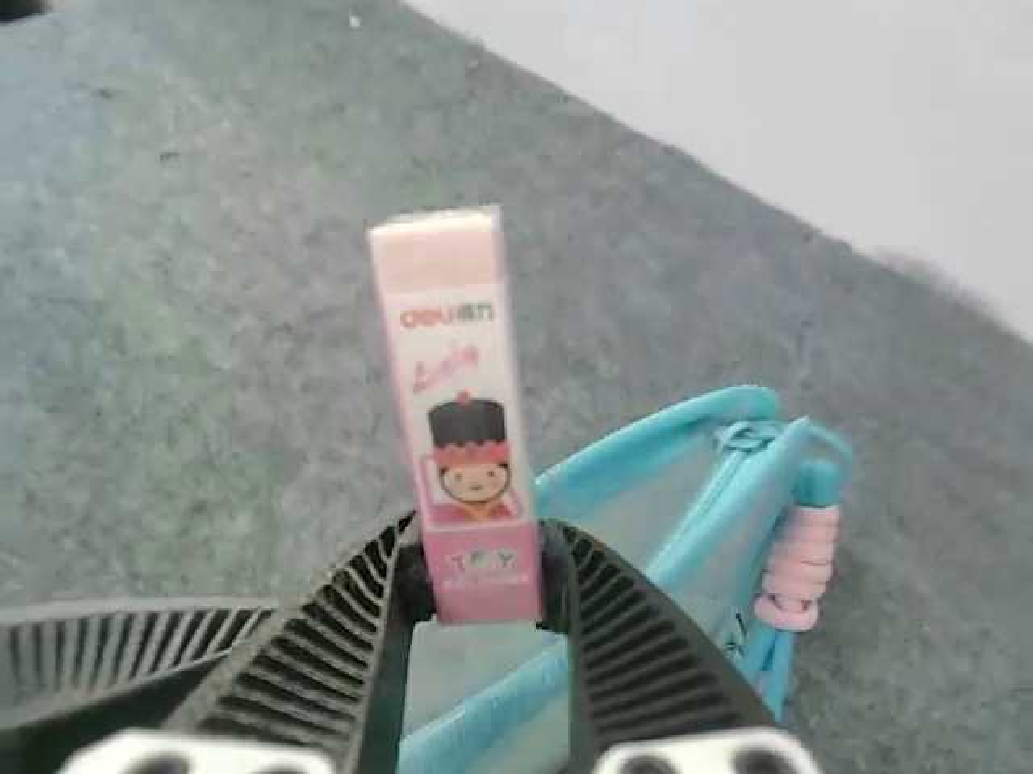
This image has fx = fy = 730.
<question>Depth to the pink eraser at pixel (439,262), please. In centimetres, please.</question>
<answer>10.2</answer>
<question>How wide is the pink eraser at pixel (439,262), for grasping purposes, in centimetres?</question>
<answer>1.8</answer>
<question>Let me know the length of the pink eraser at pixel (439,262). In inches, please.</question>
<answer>2.6</answer>
